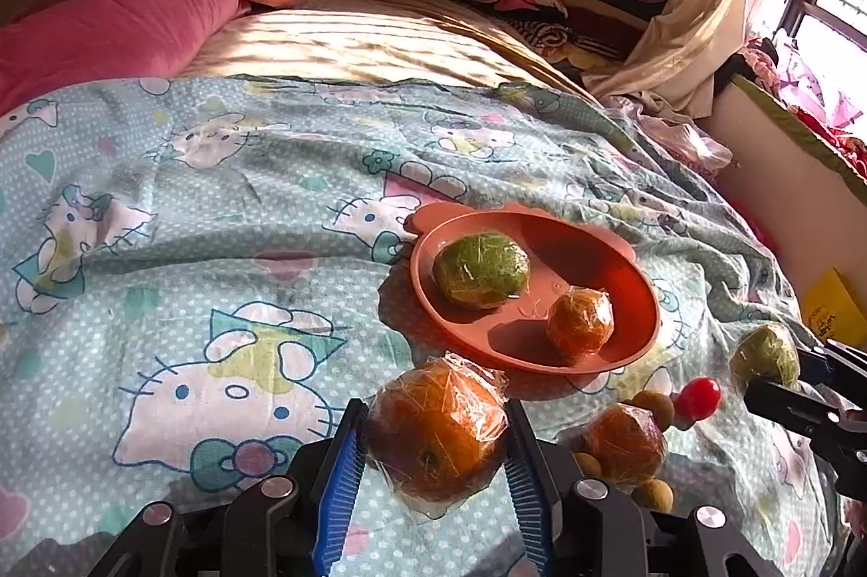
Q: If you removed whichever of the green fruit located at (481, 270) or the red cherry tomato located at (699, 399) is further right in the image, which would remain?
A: The green fruit
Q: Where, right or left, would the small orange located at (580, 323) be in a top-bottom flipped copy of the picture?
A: Right
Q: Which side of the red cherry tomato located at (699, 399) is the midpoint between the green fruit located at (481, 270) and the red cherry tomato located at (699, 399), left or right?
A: Left
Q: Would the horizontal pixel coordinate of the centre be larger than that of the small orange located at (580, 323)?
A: No
